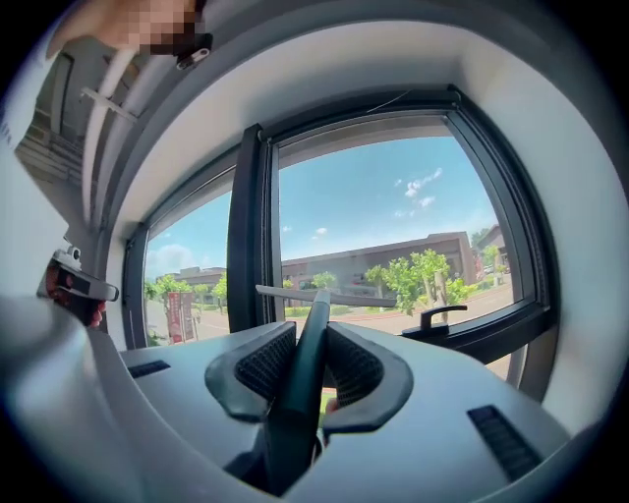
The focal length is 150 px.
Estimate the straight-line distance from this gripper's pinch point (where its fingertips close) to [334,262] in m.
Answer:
0.303

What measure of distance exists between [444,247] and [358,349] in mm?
407

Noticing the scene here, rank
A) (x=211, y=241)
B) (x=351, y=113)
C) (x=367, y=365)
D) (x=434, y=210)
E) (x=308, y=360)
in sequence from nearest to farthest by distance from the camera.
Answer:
(x=367, y=365) → (x=308, y=360) → (x=434, y=210) → (x=351, y=113) → (x=211, y=241)

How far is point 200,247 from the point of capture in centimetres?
65.4

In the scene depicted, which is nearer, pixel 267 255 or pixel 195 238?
pixel 267 255

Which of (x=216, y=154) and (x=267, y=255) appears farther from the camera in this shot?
(x=216, y=154)

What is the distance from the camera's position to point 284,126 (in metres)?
0.468

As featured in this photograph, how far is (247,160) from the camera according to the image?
475 mm

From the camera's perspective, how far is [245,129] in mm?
537

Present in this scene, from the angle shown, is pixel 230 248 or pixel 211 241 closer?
pixel 230 248

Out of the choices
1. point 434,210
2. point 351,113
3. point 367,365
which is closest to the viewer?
point 367,365

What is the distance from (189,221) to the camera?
0.740 m

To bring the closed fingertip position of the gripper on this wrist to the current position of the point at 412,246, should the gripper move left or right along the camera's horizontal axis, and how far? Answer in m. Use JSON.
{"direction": "right", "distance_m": 0.267}

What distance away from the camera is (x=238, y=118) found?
0.474m

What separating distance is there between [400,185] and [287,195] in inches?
14.35

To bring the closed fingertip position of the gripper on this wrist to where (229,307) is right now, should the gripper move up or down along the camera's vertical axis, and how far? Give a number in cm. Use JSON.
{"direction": "down", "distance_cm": 11.6}

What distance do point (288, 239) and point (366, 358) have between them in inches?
16.66

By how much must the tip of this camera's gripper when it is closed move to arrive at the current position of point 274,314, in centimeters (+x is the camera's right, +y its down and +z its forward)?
(-9.9, 13.4, 29.0)

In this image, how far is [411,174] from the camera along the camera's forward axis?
1.208 ft

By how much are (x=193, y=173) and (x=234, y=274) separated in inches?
32.06

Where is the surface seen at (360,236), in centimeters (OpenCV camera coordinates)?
(13.2, -3.6, 39.3)

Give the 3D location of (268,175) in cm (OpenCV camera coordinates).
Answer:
(-15.5, -26.7, 49.2)

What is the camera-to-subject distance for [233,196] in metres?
0.454

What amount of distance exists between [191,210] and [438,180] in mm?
1200

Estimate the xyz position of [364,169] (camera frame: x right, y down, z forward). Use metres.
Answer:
(0.164, -0.252, 0.419)

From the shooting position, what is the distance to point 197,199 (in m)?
0.757

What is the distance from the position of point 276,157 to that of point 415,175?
512 millimetres
